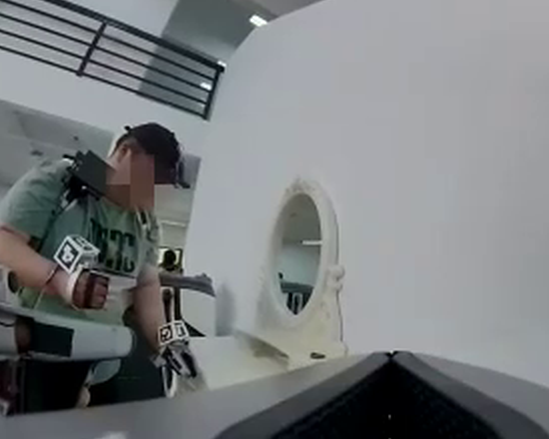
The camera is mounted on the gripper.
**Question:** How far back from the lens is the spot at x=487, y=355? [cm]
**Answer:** Roughly 59cm from the viewpoint.

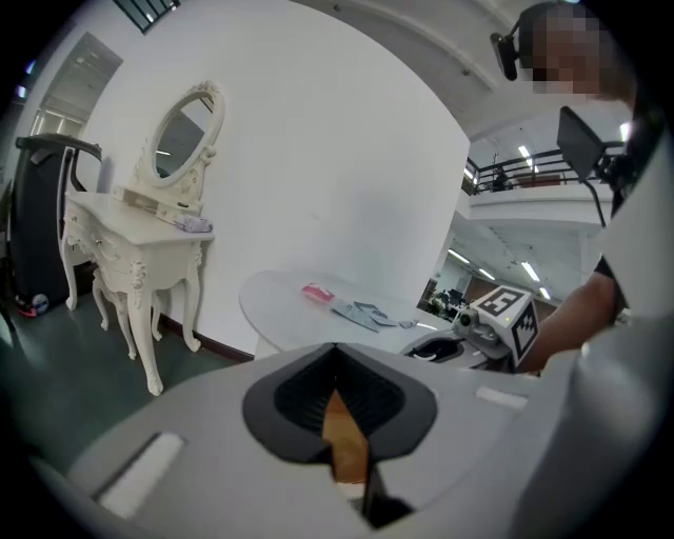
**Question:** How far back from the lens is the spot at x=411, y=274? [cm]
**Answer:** Roughly 87cm from the viewpoint.

